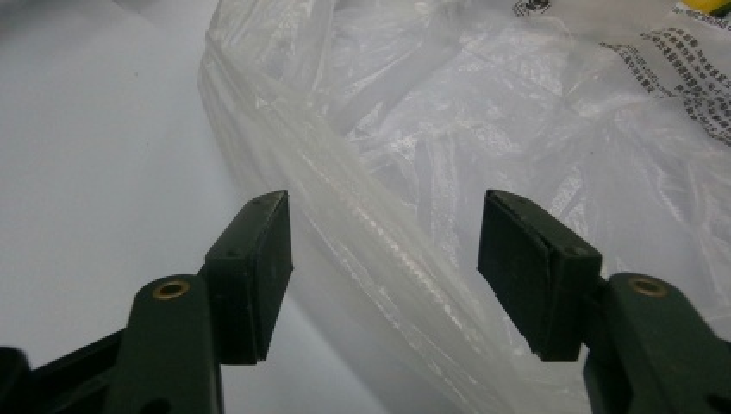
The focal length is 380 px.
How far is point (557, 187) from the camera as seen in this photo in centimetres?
16.2

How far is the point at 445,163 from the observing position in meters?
0.18

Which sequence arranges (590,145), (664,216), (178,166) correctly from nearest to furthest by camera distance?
(664,216)
(590,145)
(178,166)

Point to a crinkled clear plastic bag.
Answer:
[481,130]

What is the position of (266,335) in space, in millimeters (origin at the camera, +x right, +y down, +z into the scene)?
(-20, 26, 75)

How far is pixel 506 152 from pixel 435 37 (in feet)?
0.30

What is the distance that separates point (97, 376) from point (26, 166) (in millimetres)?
252

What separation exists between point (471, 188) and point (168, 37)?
257 mm

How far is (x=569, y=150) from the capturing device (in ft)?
0.56

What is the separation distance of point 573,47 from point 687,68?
0.162 feet

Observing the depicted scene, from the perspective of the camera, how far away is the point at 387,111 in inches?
8.01

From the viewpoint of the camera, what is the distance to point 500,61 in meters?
0.20

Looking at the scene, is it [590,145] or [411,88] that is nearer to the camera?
[590,145]

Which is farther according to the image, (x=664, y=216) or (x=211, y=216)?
(x=211, y=216)

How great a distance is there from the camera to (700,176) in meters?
0.15

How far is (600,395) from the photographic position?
0.210 feet

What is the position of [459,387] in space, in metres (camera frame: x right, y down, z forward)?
(0.034, 0.065, 0.134)

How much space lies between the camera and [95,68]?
0.919ft
